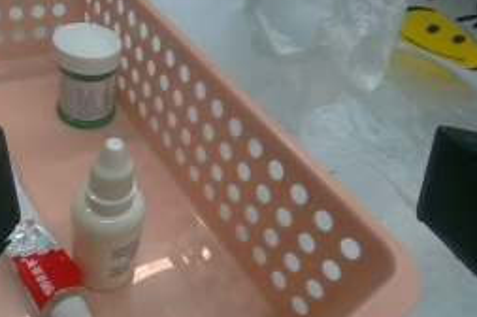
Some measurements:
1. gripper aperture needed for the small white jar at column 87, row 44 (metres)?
~0.03 metres.
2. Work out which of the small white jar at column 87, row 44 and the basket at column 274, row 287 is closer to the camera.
The basket.
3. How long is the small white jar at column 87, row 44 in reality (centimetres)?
~6 centimetres.
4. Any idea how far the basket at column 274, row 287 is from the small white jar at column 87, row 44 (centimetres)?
~17 centimetres.
